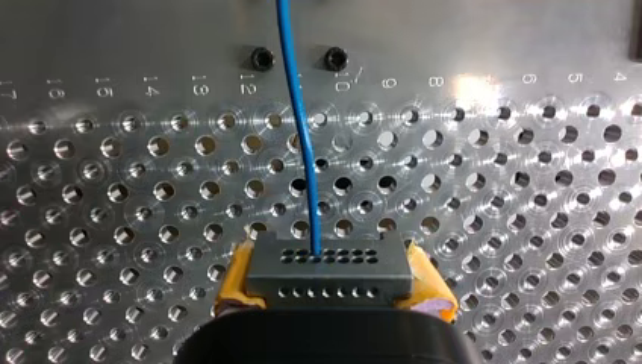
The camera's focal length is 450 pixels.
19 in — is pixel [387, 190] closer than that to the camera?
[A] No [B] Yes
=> B
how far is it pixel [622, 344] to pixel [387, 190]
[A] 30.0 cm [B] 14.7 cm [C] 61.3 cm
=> B
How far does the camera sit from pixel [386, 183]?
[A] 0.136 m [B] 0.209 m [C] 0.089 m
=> B
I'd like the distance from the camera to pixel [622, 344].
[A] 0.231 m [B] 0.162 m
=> A
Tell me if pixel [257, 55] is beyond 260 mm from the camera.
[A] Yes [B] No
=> B
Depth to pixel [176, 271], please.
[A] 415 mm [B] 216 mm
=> B
